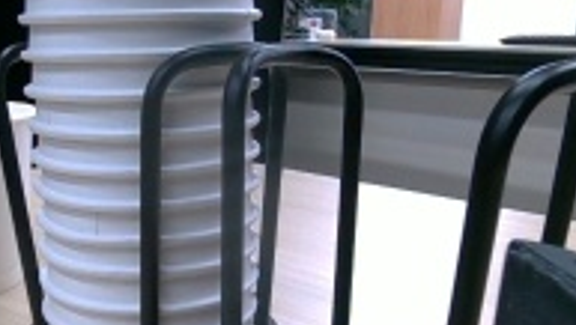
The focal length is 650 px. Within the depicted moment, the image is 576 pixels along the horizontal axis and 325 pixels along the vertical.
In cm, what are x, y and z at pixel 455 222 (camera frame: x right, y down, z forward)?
(12.0, 4.5, 49.8)

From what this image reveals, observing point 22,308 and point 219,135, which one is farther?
point 22,308

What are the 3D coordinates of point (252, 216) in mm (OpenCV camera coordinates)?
(-14, 20, 243)

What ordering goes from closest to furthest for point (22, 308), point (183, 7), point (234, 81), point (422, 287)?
point (234, 81) → point (183, 7) → point (22, 308) → point (422, 287)

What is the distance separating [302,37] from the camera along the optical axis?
1.991m

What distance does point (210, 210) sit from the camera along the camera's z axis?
0.220 meters

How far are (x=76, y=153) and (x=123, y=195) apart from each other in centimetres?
2.2

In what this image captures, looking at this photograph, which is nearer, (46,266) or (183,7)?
(183,7)

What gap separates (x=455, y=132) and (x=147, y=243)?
4.820 ft

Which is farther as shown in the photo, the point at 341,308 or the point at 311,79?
the point at 311,79

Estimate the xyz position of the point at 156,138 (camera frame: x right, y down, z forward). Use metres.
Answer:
(-0.040, -0.007, 0.197)

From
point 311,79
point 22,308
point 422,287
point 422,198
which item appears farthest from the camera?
point 311,79

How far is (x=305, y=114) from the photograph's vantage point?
5.936 feet

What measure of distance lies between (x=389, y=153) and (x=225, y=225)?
153.5 centimetres

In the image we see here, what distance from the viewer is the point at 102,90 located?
0.202m

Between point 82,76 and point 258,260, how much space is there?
0.107m

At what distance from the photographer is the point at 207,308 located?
22.5 centimetres

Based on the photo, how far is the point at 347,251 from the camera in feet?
0.785

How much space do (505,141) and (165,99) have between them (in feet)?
0.358

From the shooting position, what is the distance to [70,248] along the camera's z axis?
0.217 m

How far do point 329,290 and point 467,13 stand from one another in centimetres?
467.2

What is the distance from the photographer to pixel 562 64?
0.484 feet

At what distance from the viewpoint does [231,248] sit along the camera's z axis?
186mm
